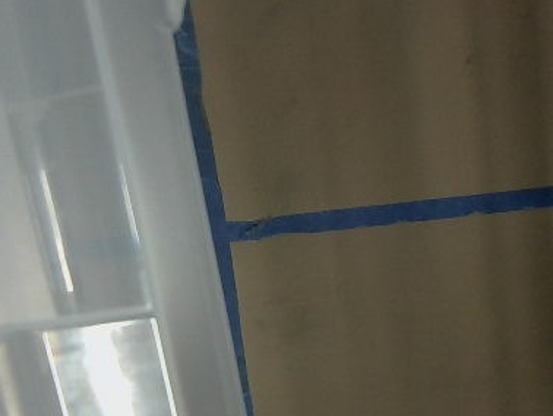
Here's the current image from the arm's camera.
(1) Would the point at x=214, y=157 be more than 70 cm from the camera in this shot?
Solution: no
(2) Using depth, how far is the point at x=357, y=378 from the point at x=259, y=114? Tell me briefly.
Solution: Close to 13.9 cm.
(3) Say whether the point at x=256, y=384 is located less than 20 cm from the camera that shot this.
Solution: no
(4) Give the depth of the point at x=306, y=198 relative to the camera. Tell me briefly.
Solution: Somewhere near 32.0 cm.
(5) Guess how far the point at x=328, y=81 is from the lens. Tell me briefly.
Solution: That's 30.8 cm.
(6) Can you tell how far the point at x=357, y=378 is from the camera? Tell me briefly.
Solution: I'd say 33.7 cm.
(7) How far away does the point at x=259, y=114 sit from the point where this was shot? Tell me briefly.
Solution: Its depth is about 31.3 cm.
